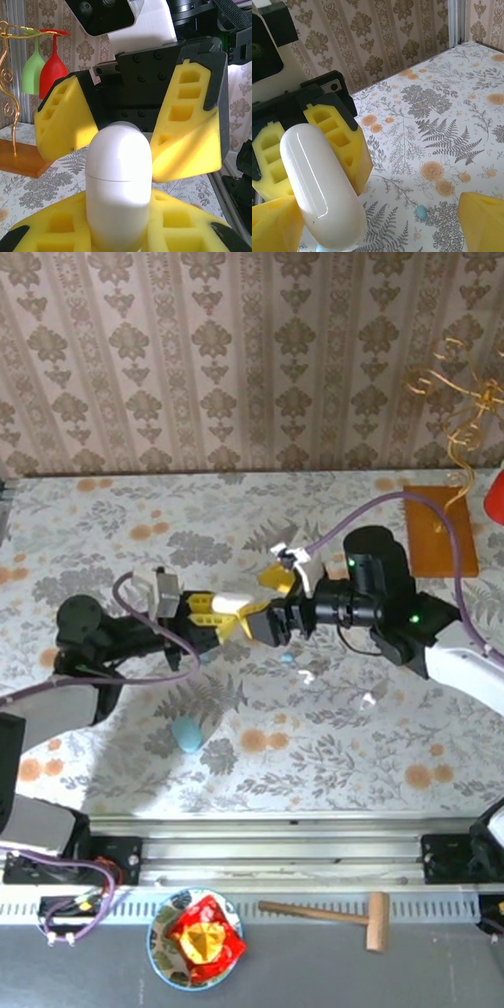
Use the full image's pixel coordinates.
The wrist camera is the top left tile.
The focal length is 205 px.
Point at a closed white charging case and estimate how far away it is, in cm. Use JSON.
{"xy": [118, 184], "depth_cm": 5.7}
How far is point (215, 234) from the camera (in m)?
0.06
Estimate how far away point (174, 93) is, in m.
0.10
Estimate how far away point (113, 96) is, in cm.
17.7
